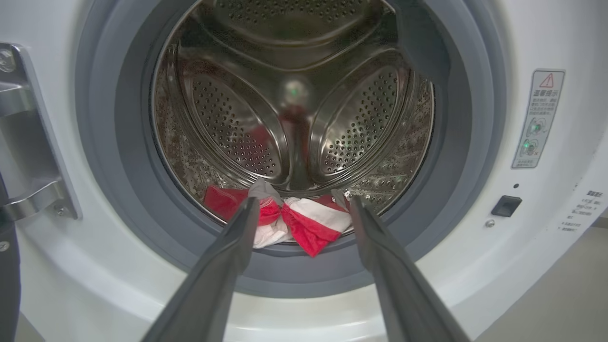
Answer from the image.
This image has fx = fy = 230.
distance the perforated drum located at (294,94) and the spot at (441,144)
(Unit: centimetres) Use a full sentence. Taking depth into account, the perforated drum located at (294,94) and the spot at (441,144) are 36 cm apart.
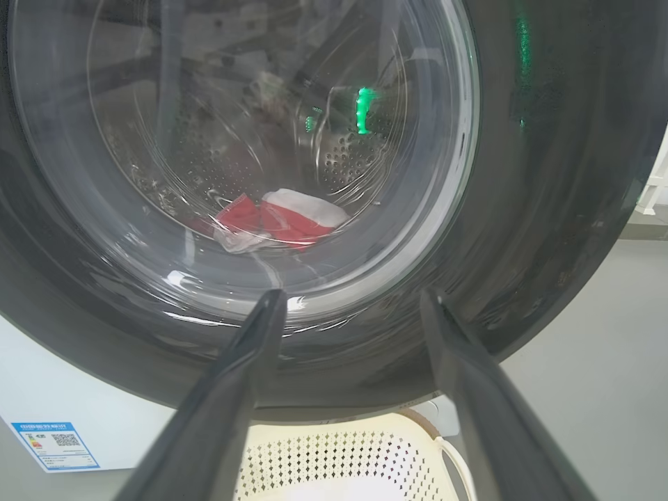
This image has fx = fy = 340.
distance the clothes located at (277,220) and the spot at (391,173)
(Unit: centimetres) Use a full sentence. Taking depth into account, the clothes located at (277,220) and the spot at (391,173) are 14 cm apart.
